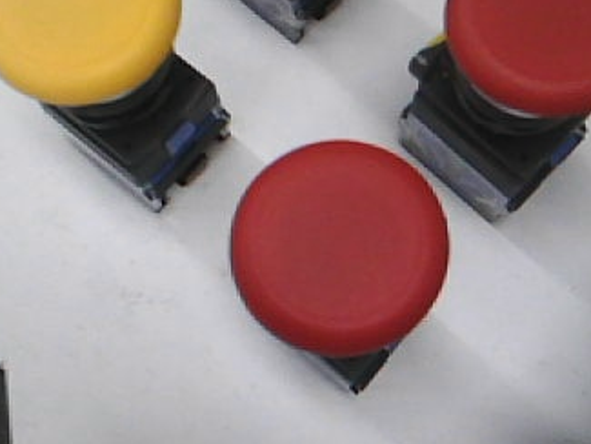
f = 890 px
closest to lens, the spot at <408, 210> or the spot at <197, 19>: The spot at <408, 210>
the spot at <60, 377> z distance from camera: 0.223 m
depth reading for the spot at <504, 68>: 0.160 m
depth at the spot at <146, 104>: 0.187 m
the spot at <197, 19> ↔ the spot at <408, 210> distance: 0.118 m
